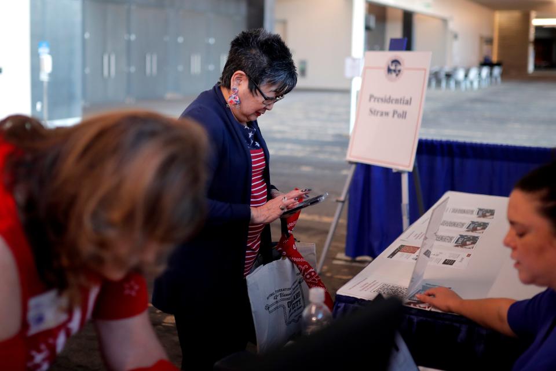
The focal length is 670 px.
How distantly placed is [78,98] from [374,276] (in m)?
10.6

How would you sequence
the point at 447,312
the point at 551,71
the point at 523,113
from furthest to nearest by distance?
1. the point at 551,71
2. the point at 523,113
3. the point at 447,312

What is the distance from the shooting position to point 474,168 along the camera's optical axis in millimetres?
4398

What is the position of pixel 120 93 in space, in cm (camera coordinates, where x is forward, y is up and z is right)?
(1722, 237, -407)

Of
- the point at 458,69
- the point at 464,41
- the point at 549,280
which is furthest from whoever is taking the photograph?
the point at 464,41

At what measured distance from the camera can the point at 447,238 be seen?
255 centimetres

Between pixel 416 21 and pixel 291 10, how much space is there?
712cm

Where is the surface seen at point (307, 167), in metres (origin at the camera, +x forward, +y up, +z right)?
(8.53, 0.23, 0.38)

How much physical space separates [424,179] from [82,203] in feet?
13.0

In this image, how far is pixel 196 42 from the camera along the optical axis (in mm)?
19656

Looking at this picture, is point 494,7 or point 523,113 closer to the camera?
point 523,113

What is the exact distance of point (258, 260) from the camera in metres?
2.33

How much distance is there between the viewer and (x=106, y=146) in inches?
32.9

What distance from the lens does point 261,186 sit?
7.45 ft

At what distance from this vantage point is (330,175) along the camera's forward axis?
8055 millimetres

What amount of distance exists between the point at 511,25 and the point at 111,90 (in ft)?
95.4

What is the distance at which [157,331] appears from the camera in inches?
135

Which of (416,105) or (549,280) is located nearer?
(549,280)

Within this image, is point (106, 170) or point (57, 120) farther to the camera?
point (57, 120)

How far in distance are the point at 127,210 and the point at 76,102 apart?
1158 centimetres

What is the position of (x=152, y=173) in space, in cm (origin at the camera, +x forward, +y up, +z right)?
(82, 1, -16)

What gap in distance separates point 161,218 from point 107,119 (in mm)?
154

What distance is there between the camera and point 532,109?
53.3ft
